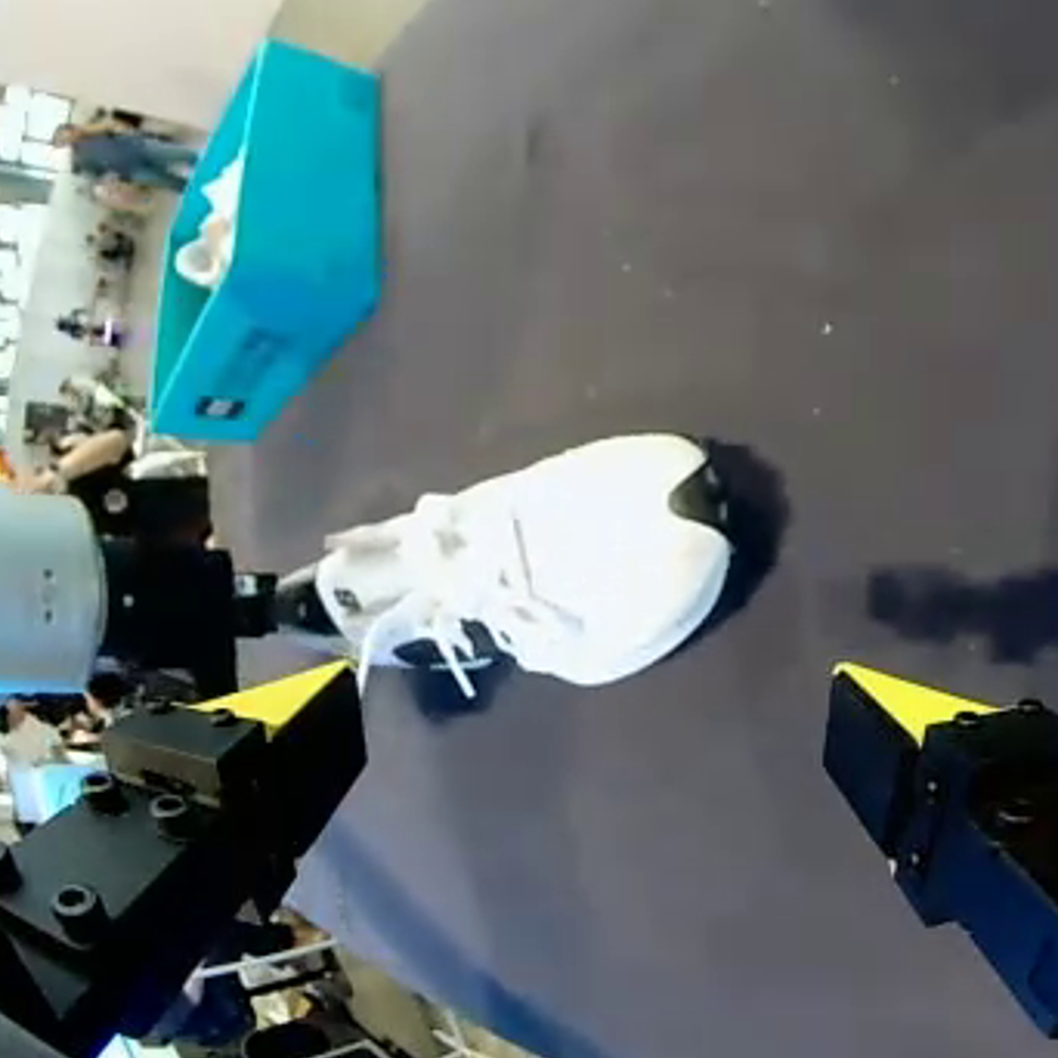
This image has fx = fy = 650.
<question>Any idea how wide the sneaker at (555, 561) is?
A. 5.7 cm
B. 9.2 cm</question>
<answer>B.</answer>
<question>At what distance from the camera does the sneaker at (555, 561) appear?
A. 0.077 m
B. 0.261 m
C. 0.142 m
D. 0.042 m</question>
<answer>B.</answer>
